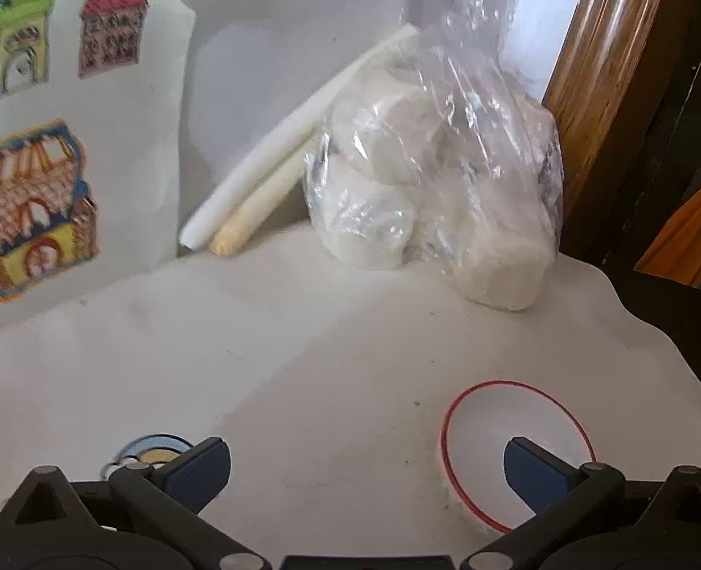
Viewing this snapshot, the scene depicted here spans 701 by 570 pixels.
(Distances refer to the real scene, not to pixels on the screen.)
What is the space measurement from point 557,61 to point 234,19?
1.054 feet

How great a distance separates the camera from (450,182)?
27.3 centimetres

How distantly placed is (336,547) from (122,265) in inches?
8.70

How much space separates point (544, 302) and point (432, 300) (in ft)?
0.355

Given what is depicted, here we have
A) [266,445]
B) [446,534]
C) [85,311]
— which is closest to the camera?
[446,534]

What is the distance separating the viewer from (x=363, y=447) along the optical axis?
0.209 metres

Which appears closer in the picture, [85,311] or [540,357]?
[85,311]

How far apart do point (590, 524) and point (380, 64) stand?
0.291 meters

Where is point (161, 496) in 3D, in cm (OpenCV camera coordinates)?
(-4.0, 4.2, 7.4)

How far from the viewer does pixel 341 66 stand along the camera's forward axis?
0.295 meters

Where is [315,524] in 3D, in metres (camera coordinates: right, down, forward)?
(-0.017, 0.108, 0.172)

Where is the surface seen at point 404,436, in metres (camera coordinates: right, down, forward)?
(0.029, 0.082, 0.219)

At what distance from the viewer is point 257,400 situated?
21.9 centimetres

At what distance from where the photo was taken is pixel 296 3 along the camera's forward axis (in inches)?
9.40

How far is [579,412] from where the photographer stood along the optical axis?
254 millimetres

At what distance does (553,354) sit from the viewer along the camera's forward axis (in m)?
0.294

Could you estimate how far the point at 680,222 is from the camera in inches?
22.84

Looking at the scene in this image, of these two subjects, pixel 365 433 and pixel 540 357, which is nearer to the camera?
pixel 365 433

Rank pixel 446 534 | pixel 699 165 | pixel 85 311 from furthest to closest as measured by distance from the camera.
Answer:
1. pixel 699 165
2. pixel 85 311
3. pixel 446 534

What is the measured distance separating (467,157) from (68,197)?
24.9 cm

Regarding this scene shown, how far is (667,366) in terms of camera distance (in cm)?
31.1

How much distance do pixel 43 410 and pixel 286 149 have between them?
0.767 feet

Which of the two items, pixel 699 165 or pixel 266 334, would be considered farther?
pixel 699 165
